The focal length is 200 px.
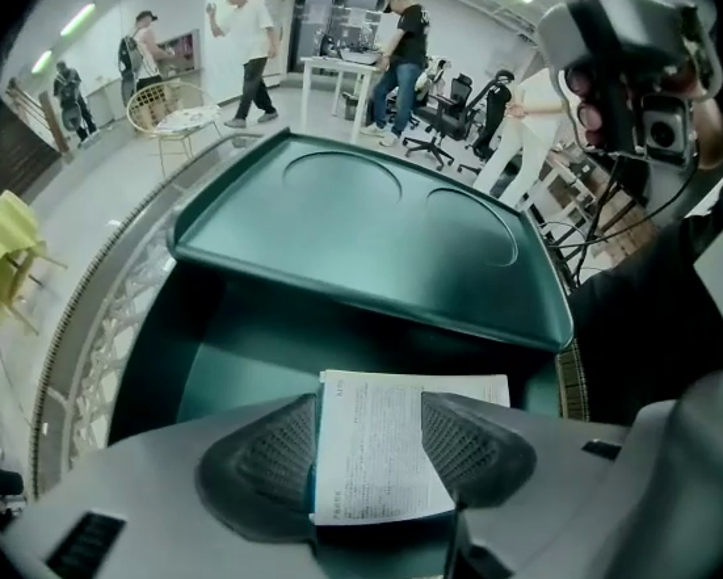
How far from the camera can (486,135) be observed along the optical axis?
1.451 meters

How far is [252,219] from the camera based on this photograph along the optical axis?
0.093 metres

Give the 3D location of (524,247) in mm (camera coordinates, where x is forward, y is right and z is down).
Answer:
(135, 136, -37)

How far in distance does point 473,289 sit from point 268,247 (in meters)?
0.107

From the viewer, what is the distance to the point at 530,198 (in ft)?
5.047

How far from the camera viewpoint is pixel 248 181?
0.349ft

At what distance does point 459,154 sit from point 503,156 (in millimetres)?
1126

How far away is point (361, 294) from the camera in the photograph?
0.276ft

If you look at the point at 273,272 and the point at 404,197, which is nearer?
the point at 273,272

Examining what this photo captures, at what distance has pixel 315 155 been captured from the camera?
13.6 cm

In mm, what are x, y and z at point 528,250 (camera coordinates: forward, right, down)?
(135, 141, -35)

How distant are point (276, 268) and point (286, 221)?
0.030 m

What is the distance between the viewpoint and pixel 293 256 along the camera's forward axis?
0.287ft

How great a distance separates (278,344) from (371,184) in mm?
126

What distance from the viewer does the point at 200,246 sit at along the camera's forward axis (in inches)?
3.12

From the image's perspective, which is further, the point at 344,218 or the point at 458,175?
the point at 458,175

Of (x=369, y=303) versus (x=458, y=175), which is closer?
(x=369, y=303)

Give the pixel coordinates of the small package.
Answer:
(378,474)
